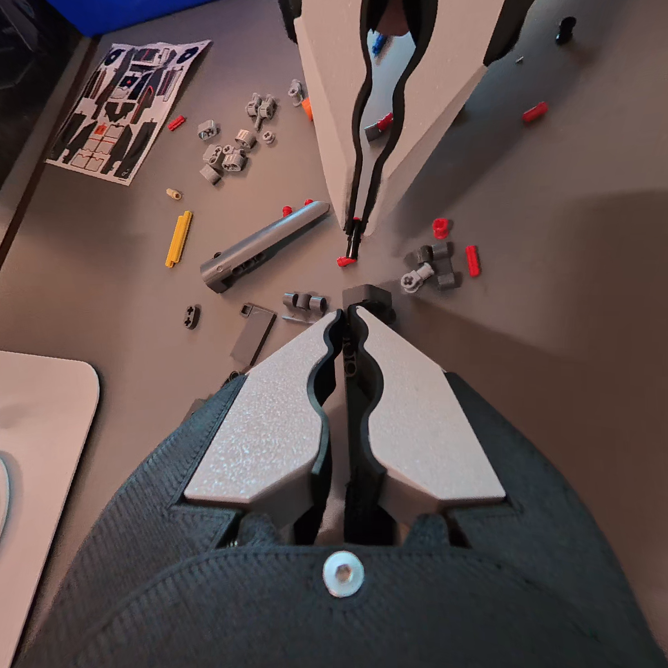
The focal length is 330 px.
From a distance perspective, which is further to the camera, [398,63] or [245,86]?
[245,86]

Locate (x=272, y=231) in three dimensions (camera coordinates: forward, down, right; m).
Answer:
(0.195, -0.058, -0.035)

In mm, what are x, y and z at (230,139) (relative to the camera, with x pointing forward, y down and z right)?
(257, -145, -77)

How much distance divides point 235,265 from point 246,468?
15.0cm

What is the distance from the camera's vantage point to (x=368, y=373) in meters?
0.100

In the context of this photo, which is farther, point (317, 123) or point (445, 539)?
point (317, 123)

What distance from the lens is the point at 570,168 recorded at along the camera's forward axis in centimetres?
15.3

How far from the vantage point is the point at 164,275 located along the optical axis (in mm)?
237

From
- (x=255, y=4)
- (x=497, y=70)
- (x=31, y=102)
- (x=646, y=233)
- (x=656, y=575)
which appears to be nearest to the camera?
(x=656, y=575)

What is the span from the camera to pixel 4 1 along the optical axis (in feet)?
1.193

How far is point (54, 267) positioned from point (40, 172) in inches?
5.63

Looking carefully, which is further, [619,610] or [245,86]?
[245,86]

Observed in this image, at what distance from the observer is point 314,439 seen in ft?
0.245

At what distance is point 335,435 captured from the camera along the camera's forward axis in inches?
6.12

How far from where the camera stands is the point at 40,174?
356mm

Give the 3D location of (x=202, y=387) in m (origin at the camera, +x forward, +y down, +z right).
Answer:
(0.195, 0.032, -0.077)

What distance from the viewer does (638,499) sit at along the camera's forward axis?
108mm

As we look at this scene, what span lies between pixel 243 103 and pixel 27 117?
30.8cm

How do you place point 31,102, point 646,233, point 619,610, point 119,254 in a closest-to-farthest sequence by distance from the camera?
1. point 619,610
2. point 646,233
3. point 119,254
4. point 31,102

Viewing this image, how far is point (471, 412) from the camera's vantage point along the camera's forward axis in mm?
80

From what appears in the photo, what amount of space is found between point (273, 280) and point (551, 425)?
6.21 inches

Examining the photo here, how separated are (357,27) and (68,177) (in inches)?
13.78

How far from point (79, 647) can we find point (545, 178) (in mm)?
210
